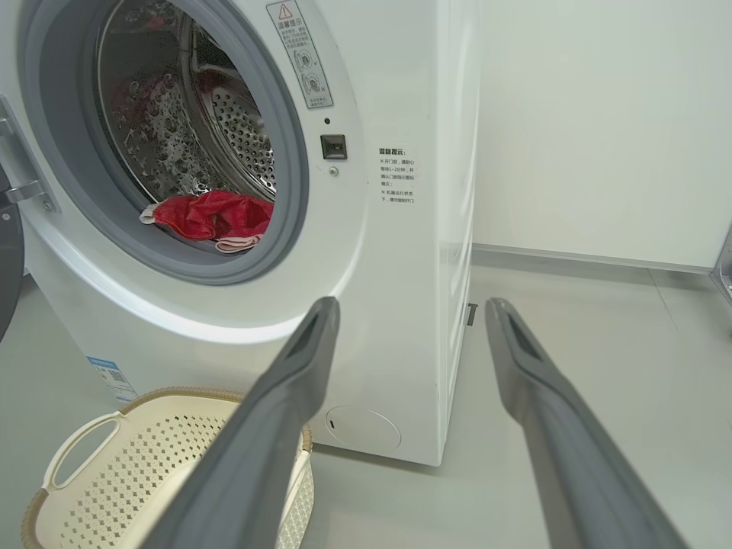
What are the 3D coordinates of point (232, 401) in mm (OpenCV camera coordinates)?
(-182, 171, 516)

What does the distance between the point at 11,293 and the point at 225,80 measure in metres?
0.501

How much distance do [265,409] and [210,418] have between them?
0.540 meters

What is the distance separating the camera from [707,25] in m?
0.586

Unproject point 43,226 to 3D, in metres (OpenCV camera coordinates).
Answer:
(-0.406, -0.060, 0.499)

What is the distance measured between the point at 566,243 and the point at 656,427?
45.2 centimetres

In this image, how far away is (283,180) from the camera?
1.195ft

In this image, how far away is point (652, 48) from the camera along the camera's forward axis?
0.631 m

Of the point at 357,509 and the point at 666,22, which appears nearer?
the point at 357,509

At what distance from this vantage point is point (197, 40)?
712 mm

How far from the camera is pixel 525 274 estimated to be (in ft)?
3.190

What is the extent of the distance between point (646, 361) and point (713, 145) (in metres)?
0.433

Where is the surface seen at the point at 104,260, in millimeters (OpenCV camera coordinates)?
(-339, -18, 512)

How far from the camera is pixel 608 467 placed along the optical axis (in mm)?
61

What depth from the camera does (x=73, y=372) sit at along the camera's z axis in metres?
0.807

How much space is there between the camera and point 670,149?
2.287ft

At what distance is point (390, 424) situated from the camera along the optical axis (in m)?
0.490

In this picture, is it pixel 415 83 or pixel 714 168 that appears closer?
pixel 415 83

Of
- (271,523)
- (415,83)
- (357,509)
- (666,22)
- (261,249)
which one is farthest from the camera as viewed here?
(666,22)

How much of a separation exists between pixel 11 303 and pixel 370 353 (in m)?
0.419

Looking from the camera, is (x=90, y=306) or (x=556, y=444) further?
(x=90, y=306)

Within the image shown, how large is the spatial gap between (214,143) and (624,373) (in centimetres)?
93.2

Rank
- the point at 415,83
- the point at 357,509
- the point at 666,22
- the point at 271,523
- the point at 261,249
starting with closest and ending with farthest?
the point at 271,523, the point at 415,83, the point at 261,249, the point at 357,509, the point at 666,22
